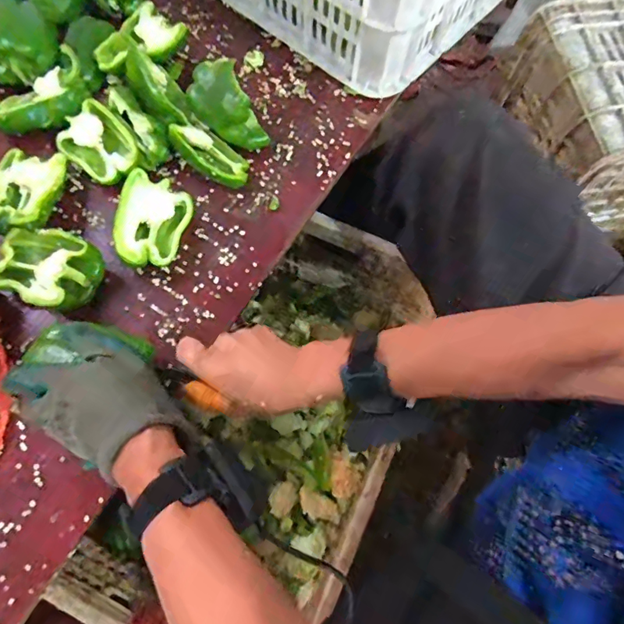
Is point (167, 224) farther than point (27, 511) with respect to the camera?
Yes

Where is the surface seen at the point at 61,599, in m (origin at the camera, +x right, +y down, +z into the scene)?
(-0.239, 0.275, 0.446)

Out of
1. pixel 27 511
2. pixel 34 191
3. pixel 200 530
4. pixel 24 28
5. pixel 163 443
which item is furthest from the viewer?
pixel 24 28

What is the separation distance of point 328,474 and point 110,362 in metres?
0.32

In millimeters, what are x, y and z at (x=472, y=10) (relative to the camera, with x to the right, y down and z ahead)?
(220, -412, 637)

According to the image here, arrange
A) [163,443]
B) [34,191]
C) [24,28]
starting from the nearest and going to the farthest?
[163,443]
[34,191]
[24,28]

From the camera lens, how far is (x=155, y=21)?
574mm

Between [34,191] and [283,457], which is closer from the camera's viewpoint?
[34,191]

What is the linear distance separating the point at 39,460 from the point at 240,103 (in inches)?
16.35

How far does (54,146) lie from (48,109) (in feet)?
0.14

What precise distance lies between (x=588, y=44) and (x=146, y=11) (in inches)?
23.77

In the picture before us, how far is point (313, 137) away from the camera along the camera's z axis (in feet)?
1.89

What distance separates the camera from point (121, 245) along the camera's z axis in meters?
0.47

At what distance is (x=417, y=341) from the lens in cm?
34.4

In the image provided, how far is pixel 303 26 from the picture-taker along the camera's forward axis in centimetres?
58.9

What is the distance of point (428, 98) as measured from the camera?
3.481ft

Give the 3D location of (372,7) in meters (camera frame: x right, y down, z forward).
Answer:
(0.065, -0.324, 0.496)

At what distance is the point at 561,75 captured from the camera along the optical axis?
26.38 inches

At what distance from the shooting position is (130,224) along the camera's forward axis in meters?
0.48

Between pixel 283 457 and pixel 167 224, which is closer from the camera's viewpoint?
pixel 167 224

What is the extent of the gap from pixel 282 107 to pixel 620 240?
660mm

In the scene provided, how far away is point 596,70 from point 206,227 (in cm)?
56.7

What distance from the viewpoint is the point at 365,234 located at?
1.976 feet
